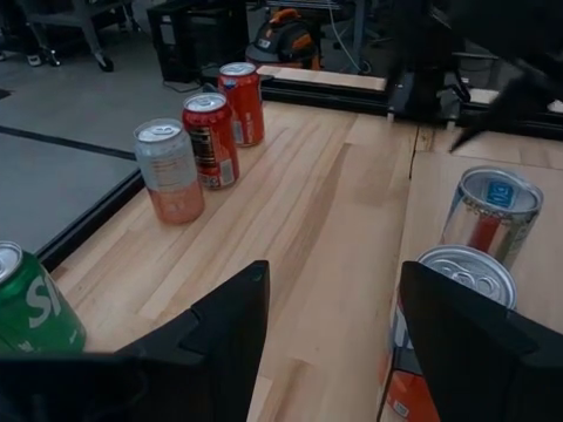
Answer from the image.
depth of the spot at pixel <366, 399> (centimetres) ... 31.7
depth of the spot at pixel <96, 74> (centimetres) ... 323.8
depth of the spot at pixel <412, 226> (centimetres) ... 41.4
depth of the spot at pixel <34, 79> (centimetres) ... 321.8
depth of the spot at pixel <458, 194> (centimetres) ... 25.0
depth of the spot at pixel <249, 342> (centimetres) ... 8.1
